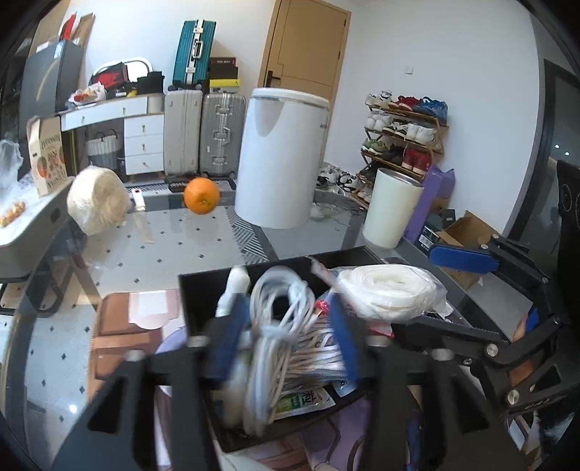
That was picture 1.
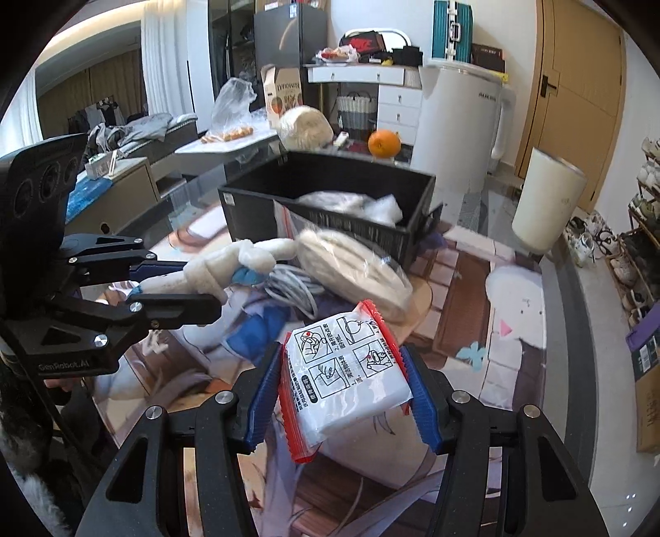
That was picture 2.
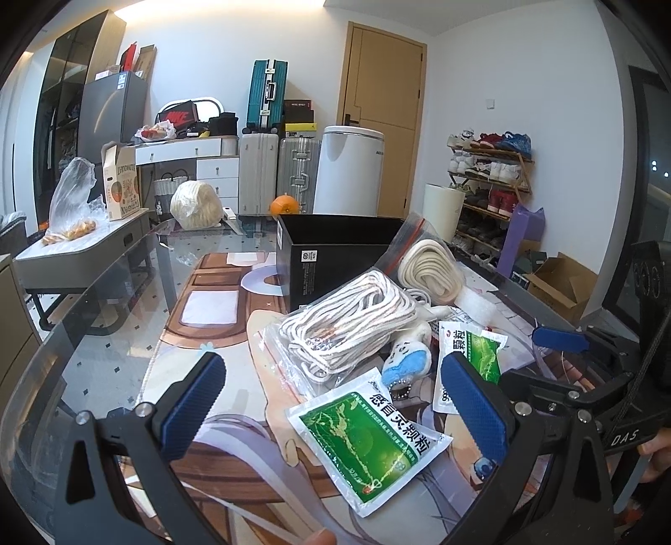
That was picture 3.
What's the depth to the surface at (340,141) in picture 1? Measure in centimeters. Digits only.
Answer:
228.0
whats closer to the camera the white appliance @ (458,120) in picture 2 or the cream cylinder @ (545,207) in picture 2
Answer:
cream cylinder
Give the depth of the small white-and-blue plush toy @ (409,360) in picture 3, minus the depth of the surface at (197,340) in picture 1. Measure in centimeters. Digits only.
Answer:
7.6
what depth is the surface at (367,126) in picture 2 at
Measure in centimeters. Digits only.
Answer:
181.5
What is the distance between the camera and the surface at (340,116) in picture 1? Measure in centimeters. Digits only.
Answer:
219.5
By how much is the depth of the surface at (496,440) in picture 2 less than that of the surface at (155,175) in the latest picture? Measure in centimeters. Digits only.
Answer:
175.1
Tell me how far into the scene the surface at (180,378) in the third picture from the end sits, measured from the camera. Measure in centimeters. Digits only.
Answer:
5.5
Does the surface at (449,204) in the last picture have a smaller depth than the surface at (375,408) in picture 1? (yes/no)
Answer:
No.
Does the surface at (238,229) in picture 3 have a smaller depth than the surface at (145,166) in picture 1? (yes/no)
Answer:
Yes.
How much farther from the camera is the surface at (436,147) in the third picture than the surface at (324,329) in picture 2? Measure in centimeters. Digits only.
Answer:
206.4
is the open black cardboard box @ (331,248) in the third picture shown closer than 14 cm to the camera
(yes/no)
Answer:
No.
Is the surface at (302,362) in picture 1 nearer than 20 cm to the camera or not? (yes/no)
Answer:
Yes.
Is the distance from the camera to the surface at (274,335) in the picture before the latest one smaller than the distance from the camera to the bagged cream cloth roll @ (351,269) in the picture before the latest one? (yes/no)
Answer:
No.
